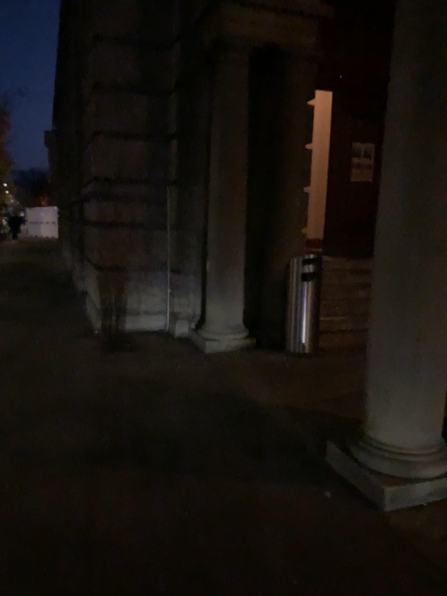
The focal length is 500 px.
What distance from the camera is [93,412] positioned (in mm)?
3582

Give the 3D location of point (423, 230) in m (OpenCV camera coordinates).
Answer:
(0.96, -0.29, 2.39)

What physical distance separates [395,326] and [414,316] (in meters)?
0.11

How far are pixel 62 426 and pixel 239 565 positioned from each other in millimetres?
1733

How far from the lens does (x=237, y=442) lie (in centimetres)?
315

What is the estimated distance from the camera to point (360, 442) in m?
2.74

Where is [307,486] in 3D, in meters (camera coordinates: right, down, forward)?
(0.45, 1.04, 2.65)

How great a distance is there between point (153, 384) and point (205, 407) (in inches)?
26.6

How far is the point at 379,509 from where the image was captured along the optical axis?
8.02 ft

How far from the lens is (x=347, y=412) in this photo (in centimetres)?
369

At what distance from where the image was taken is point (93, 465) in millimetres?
2828

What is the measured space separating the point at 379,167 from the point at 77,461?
2.33 metres

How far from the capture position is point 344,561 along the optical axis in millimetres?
2084

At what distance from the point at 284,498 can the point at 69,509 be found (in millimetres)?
1056

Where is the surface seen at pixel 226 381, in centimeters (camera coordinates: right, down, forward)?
(3, 78, 432)

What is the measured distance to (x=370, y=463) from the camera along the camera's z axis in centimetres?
263

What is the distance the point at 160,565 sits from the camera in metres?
2.04
